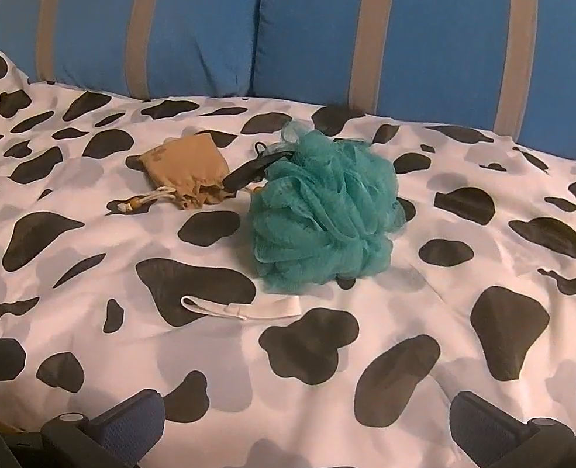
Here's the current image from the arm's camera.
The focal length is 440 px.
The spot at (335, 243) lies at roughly 326 mm from the camera.
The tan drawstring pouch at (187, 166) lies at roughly 489 mm from the camera.
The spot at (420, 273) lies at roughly 360 mm from the camera.
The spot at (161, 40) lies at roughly 664 mm from the camera.
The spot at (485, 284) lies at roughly 332 mm from the camera.
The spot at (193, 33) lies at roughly 655 mm from the camera.
